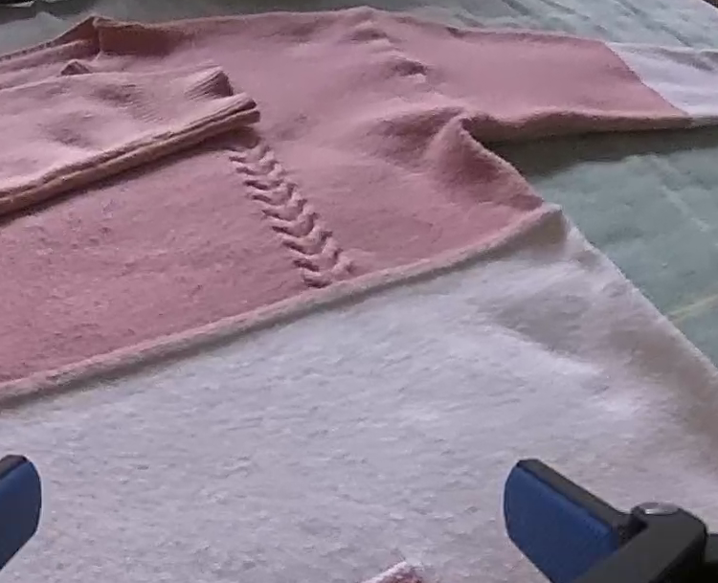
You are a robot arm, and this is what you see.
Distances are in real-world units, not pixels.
Query: How far are point (129, 256) and point (419, 290) from each other?
Result: about 11.0cm
Query: What is the depth value of point (639, 373)?
Result: about 25.0cm
Query: From the camera, how far is point (504, 123)?
Result: about 34.6cm
Query: Need depth of point (536, 526) from the camera.
Result: about 12.7cm
